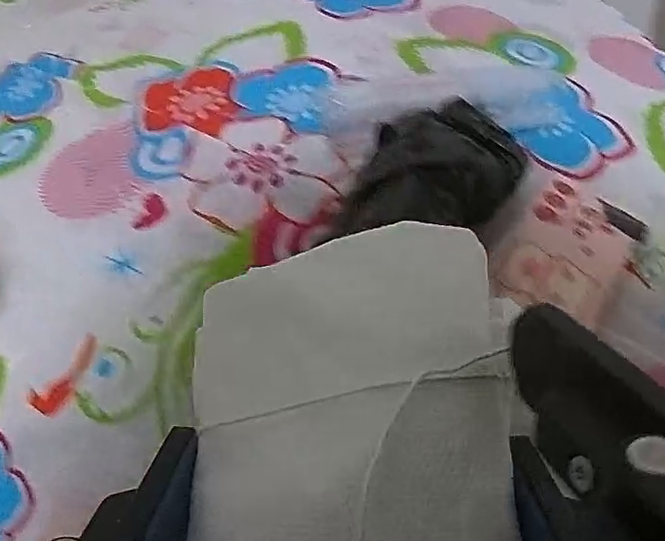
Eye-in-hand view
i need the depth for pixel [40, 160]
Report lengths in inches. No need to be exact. 10 inches
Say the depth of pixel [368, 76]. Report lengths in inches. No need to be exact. 11 inches
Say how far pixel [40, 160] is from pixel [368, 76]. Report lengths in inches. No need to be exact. 7 inches
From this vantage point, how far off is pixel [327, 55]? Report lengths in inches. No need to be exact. 12 inches
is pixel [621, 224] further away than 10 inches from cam no
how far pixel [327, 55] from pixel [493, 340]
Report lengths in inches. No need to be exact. 9 inches
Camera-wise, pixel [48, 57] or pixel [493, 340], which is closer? pixel [493, 340]
